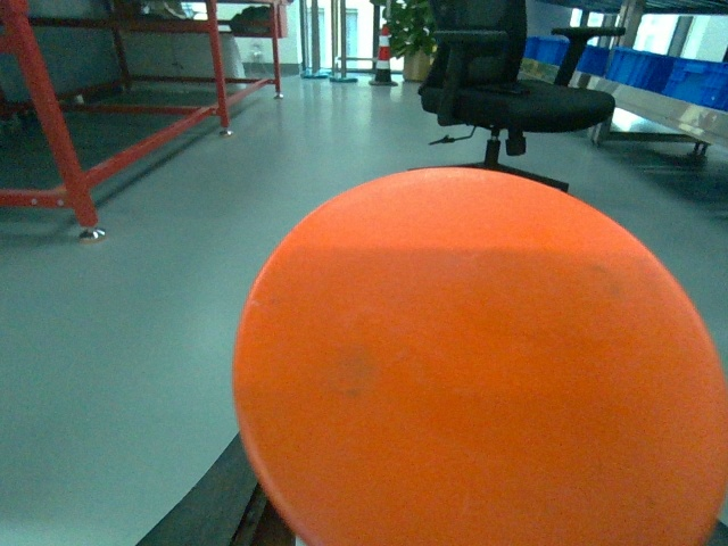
depth at point (431, 248) - 3.0 inches
camera range to point (471, 93) - 54.7 inches
closer: point (635, 269) or point (58, 130) - point (635, 269)
depth to point (349, 323) - 2.8 inches
point (58, 130) to point (258, 514) straight line - 60.2 inches
sensor-to-point (258, 514) distance - 2.7 inches
estimated 3D distance, point (431, 248) to point (471, 93) - 57.5 inches
camera-to-point (502, 29) distance - 63.5 inches
